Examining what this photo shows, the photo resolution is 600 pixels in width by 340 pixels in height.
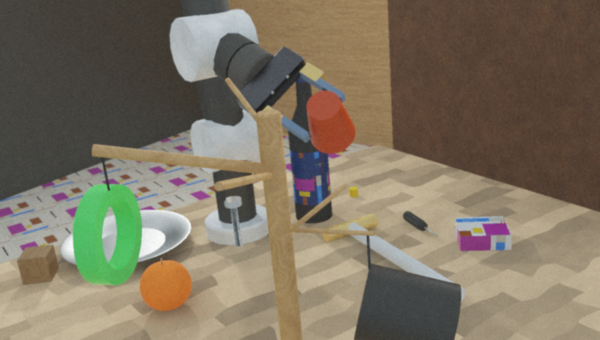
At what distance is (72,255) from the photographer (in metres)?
1.211

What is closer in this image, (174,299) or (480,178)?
(174,299)

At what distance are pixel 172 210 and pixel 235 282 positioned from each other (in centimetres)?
38.4

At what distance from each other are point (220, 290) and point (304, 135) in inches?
12.83

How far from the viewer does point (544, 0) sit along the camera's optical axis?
1.280 m

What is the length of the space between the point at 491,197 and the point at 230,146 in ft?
1.843

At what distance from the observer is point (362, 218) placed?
123.1 centimetres

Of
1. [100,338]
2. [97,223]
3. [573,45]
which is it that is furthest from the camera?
[573,45]

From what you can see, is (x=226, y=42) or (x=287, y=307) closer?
(x=287, y=307)

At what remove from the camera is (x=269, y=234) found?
0.713 m

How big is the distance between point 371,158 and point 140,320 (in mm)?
810

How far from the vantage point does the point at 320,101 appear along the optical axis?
35.29 inches

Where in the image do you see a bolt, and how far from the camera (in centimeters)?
(233, 205), 52.5 centimeters

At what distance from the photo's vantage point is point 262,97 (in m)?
0.950

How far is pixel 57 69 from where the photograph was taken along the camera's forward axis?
409.0 centimetres

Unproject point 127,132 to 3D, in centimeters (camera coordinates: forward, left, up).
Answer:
(459.3, 124.2, 27.2)

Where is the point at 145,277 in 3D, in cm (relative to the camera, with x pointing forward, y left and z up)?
(100.1, 24.2, -16.8)

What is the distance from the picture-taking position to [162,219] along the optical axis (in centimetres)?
134.0
